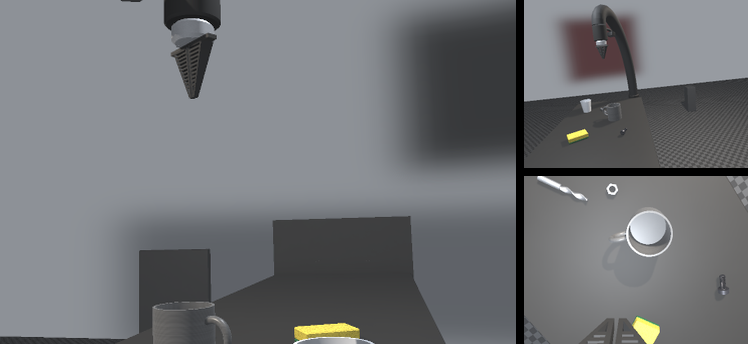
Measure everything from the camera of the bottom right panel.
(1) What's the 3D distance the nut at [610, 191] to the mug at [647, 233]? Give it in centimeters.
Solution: 10.8 cm.
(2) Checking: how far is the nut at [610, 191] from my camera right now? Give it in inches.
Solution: 17.2 in.
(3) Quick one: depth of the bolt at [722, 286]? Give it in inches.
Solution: 18.9 in.
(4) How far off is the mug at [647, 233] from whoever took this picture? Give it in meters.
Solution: 0.464 m.
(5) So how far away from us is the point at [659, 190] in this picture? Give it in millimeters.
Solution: 442 mm.
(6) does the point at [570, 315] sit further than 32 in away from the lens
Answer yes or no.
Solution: No.
